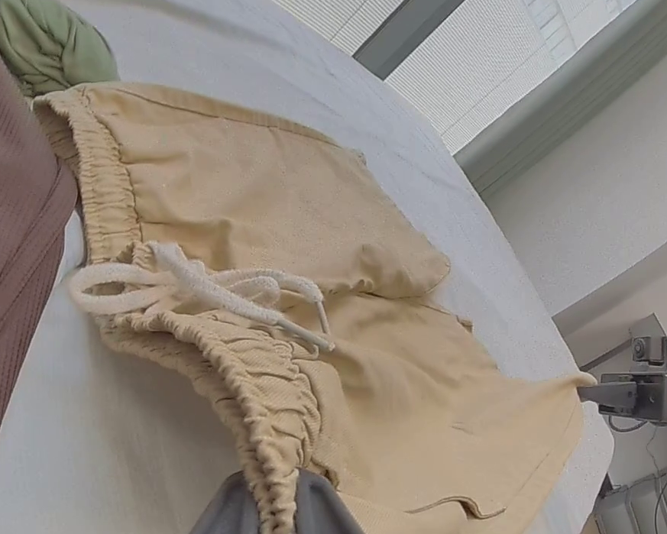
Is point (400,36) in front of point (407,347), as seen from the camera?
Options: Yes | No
No
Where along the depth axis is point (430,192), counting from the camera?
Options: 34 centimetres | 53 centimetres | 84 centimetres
84 centimetres
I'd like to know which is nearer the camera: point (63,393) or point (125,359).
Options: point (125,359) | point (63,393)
point (63,393)
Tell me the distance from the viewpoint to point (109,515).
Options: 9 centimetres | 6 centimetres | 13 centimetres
13 centimetres
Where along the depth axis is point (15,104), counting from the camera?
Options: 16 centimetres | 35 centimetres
16 centimetres
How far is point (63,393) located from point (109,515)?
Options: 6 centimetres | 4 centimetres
6 centimetres
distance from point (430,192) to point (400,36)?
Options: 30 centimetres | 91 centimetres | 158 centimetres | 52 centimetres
91 centimetres
